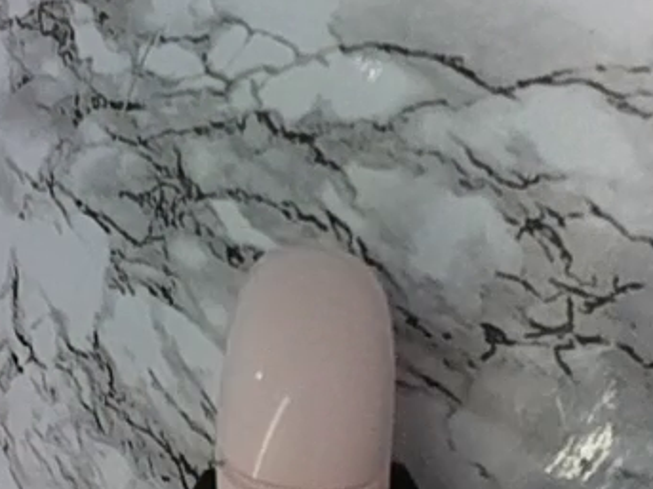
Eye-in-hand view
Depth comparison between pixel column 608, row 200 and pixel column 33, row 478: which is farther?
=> pixel column 33, row 478
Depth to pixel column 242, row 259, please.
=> 129 millimetres
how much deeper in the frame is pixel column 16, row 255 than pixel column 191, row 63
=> 23 millimetres
